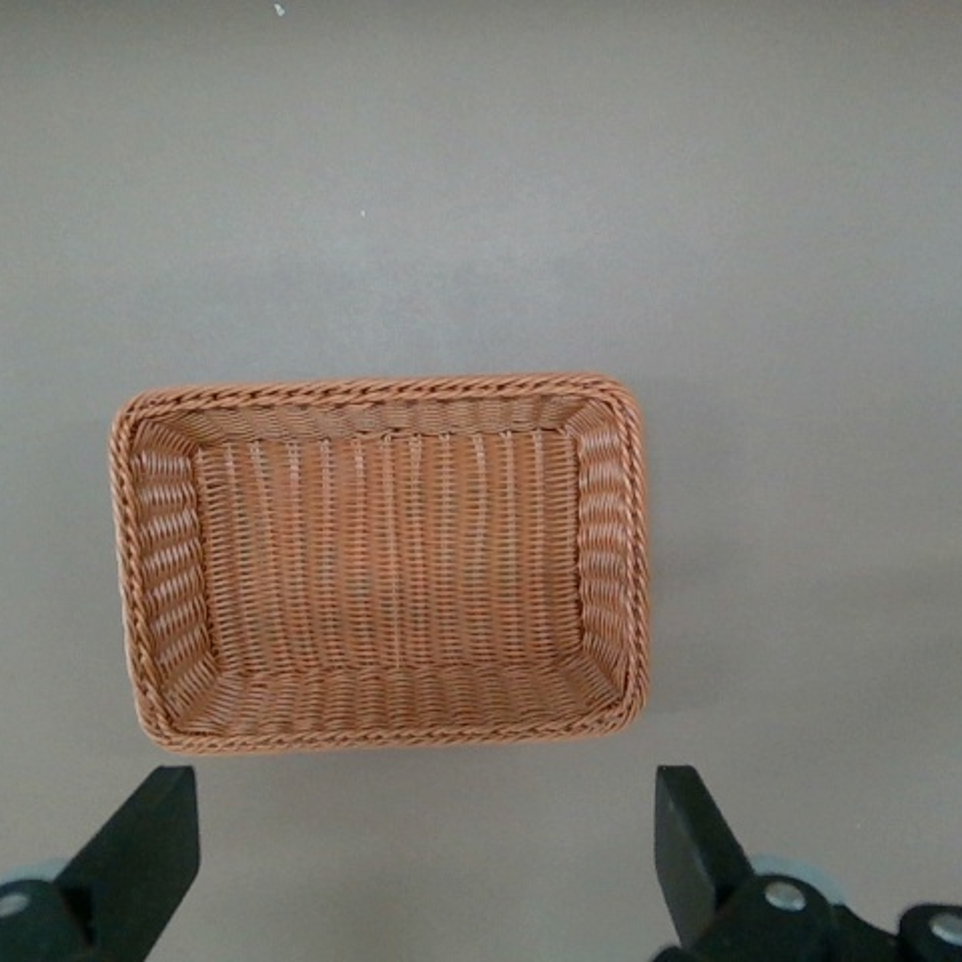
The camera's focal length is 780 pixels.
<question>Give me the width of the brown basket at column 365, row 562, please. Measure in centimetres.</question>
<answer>around 24 cm</answer>
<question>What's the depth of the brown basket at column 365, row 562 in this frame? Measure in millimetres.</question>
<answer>around 565 mm</answer>
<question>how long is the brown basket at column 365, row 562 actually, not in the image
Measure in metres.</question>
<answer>around 0.34 m</answer>
